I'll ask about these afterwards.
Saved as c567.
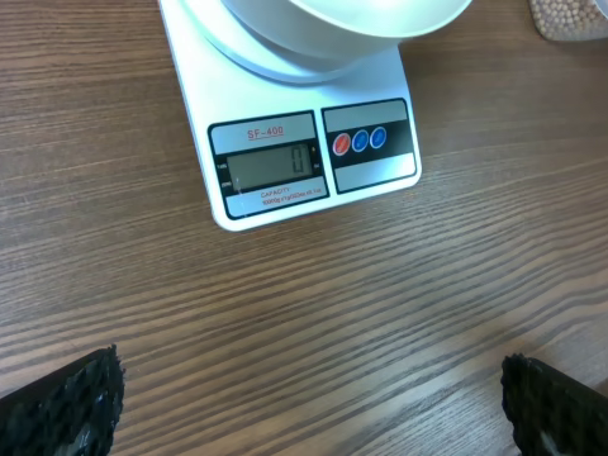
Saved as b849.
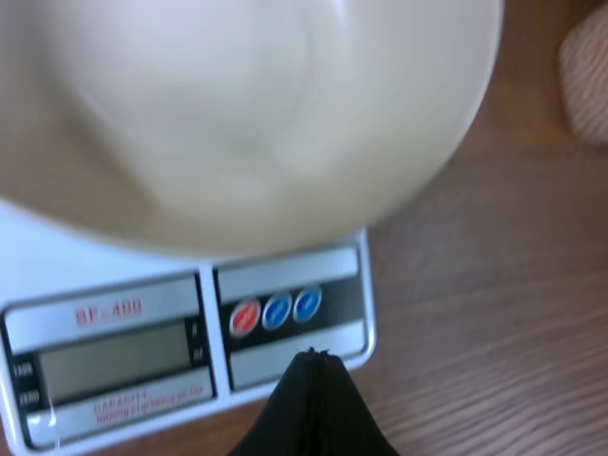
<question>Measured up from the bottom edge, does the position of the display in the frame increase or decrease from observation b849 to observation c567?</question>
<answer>increase</answer>
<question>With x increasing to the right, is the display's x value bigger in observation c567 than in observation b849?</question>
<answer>yes</answer>
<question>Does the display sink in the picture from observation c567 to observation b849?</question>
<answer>yes</answer>
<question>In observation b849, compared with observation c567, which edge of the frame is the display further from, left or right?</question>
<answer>right</answer>
